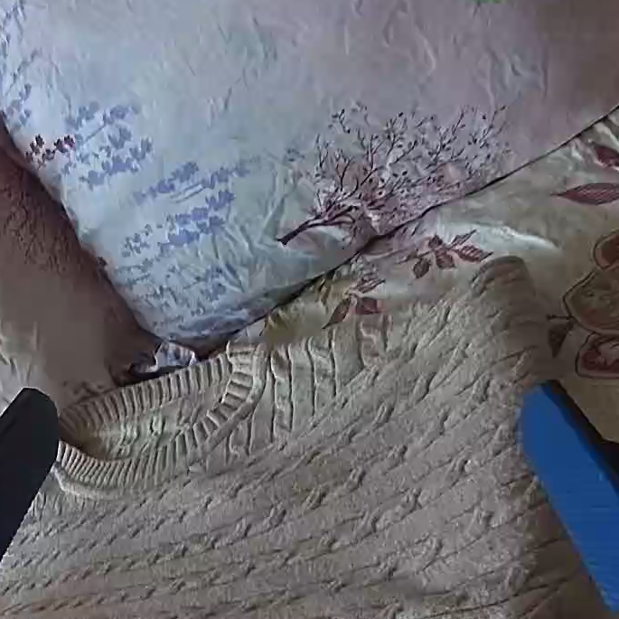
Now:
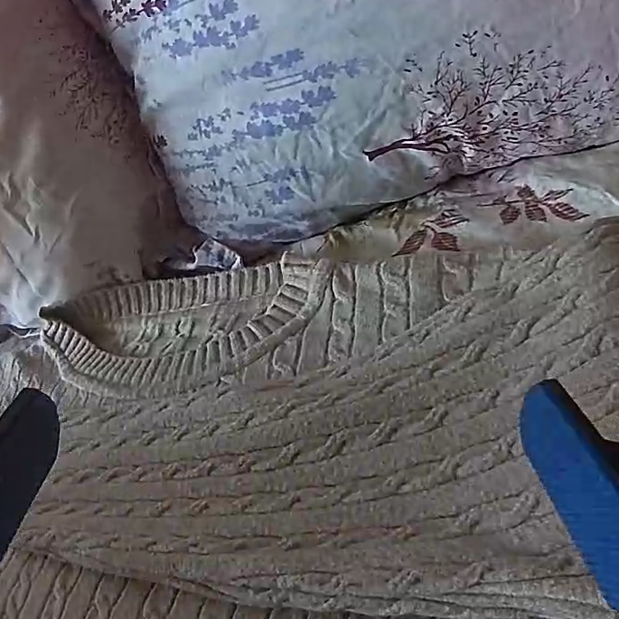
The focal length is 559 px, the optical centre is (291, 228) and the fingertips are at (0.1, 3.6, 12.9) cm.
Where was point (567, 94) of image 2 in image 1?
[450, 142]
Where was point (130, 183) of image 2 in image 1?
[84, 304]
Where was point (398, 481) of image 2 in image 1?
[330, 539]
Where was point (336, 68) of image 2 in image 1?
[228, 172]
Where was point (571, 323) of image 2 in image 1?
[462, 373]
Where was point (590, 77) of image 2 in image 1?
[467, 121]
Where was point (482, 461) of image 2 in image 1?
[394, 513]
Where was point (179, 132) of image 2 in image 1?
[113, 252]
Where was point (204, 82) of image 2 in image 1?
[122, 205]
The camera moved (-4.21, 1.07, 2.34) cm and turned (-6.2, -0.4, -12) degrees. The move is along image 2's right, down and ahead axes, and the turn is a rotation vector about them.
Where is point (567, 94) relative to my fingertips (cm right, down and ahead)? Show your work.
Match in image 1: (450, 142)
Lens distortion: too large to triangulate
Estimated depth ≈ 24.1 cm
Right of the camera ≈ 13.4 cm
Down from the camera ≈ -6.5 cm
From the fingertips = (right, down, depth) - fingertips = (13.4, -6.5, 24.1) - (0.1, 3.6, 12.9) = (13.3, -10.1, 11.2) cm
If I closed now, would that point be between the fingertips? no
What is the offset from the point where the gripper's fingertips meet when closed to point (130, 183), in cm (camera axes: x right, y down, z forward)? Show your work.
Match in image 1: (84, 304)
Lens distortion: too large to triangulate
Estimated depth ≈ 35.1 cm
Right of the camera ≈ -10.4 cm
Down from the camera ≈ -2.9 cm
From the fingertips = (right, down, depth) - fingertips = (-10.4, -2.9, 35.1) - (0.1, 3.6, 12.9) = (-10.5, -6.5, 22.2) cm
If I closed now, would that point be between the fingertips? no
